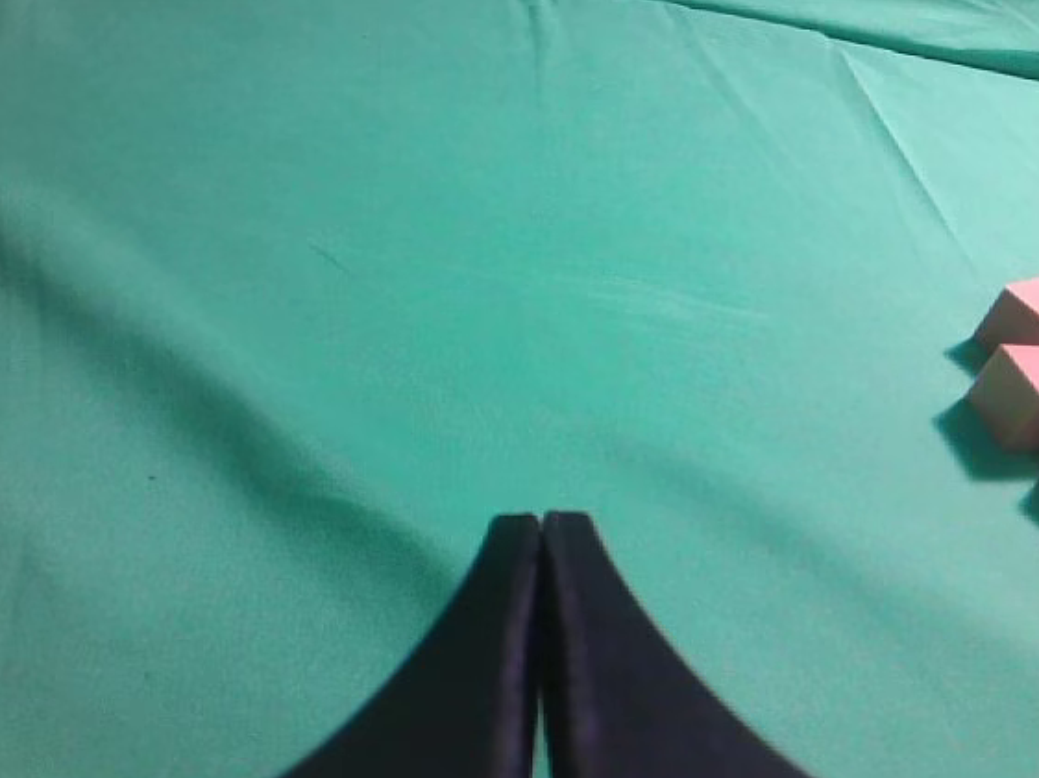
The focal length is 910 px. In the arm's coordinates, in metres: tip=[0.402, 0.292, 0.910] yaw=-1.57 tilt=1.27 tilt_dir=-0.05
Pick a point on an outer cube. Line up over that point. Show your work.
Outer cube: pixel (1036, 313)
Going straight down, the gripper lands: below the picture
Gap right in the picture ≈ 0.223 m
Gap up in the picture ≈ 0.229 m
Picture right, in the arm's axes = (cos(yaw), sin(yaw)) = (cos(-1.57), sin(-1.57)) = (0.001, -1.000)
Picture up, in the arm's axes = (-sin(yaw), cos(yaw)) = (1.000, 0.001)
Move = gap right * picture right + gap up * picture up = 0.223 * (0.001, -1.000) + 0.229 * (1.000, 0.001) = (0.229, -0.223) m
Target = tip + move = (0.402, 0.292) + (0.229, -0.223) = (0.631, 0.069) m
Distance to move = sqrt(0.229^2 + (-0.223)^2) = 0.320 m
Lined up before the move (within 0.02 m)? 0.320 >= 0.02, so no
